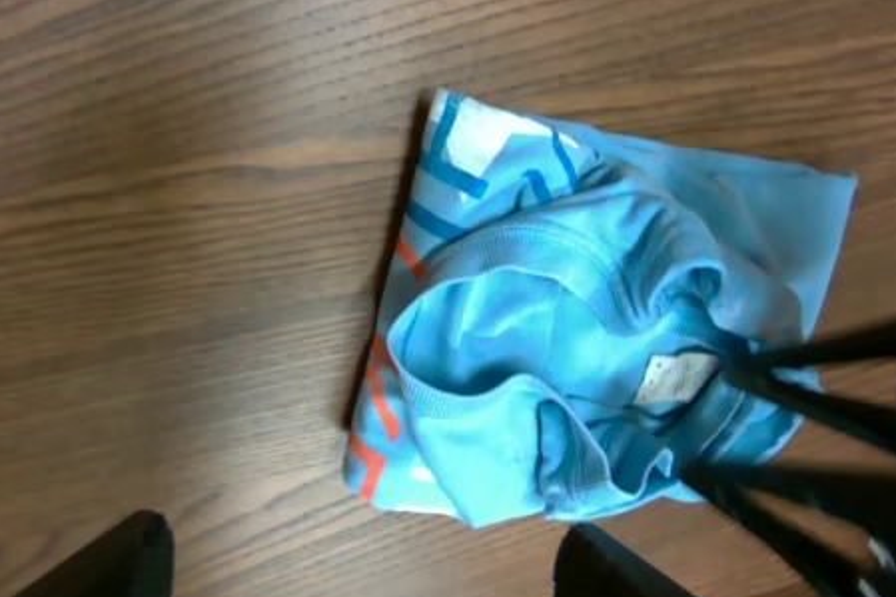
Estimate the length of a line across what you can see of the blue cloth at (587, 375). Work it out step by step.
True size ≈ 17.6 cm
Edge pixels: (558, 517), (638, 138)
Size in the image = √((638 - 558)² + (517 - 138)²) = 387 px
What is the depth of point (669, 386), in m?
0.302
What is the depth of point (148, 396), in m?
0.310
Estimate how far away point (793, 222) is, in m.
0.308
